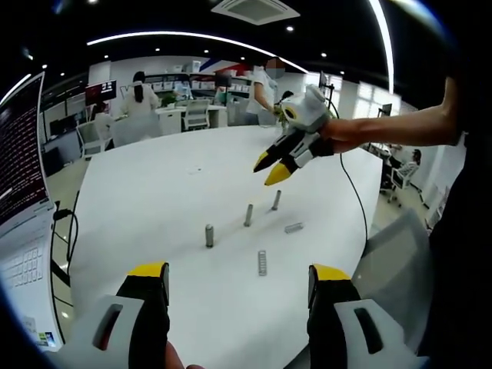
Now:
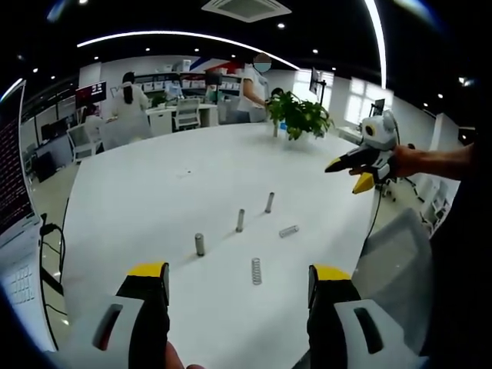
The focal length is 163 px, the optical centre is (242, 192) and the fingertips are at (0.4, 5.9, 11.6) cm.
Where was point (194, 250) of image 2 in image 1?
[203, 241]
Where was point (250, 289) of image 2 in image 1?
[256, 281]
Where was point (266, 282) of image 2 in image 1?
[271, 274]
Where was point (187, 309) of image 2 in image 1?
[193, 300]
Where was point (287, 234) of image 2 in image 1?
[293, 230]
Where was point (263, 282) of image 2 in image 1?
[268, 274]
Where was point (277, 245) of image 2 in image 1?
[283, 240]
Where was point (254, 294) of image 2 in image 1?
[260, 286]
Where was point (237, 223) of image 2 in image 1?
[246, 218]
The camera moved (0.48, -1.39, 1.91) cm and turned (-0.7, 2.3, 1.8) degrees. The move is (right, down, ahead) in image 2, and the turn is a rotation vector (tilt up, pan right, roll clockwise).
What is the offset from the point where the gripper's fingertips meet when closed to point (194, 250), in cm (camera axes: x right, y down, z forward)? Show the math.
In image 1: (203, 241)
Lens distortion: small
Without the rotation = (203, 241) rotated by (0.7, -2.3, -1.8) degrees = (198, 241)
Shift in y = 241 − 250 = -9 px, too small to triangulate
Depth by eye ≈ 30.0 cm
Right of the camera ≈ -9.6 cm
Down from the camera ≈ 11.6 cm
Offset = (right, down, depth) − fingertips = (-9.6, 11.6, 30.0) − (0.4, 5.9, 11.6) = (-10.0, 5.7, 18.4) cm
Between the fingers? no
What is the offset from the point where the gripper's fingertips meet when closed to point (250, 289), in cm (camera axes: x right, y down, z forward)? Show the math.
In image 1: (256, 281)
Lens distortion: too large to triangulate
Depth by eye ≈ 24.3 cm
Right of the camera ≈ 1.5 cm
Down from the camera ≈ 16.7 cm
Offset = (right, down, depth) − fingertips = (1.5, 16.7, 24.3) − (0.4, 5.9, 11.6) = (1.1, 10.8, 12.7) cm
Between the fingers? no
